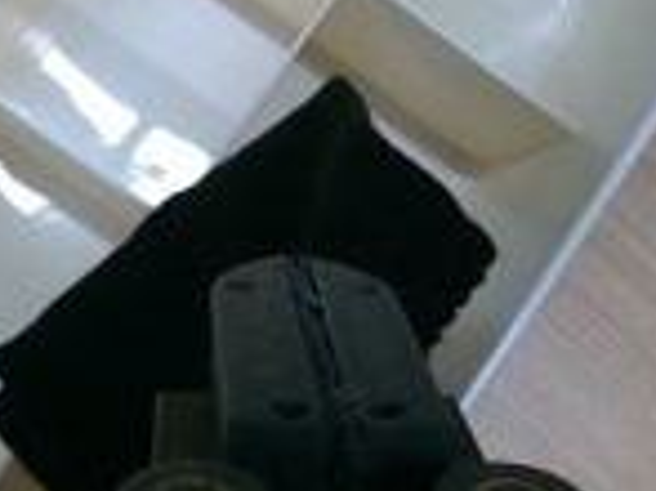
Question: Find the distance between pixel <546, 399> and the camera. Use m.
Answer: 0.252 metres

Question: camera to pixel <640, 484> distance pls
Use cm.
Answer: 25.6 centimetres

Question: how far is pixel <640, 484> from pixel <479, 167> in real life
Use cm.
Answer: 9.1 centimetres

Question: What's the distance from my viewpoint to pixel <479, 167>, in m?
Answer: 0.248 metres

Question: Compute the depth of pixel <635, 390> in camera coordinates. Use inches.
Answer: 10.1 inches

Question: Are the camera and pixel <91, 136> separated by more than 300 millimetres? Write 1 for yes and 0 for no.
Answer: 0

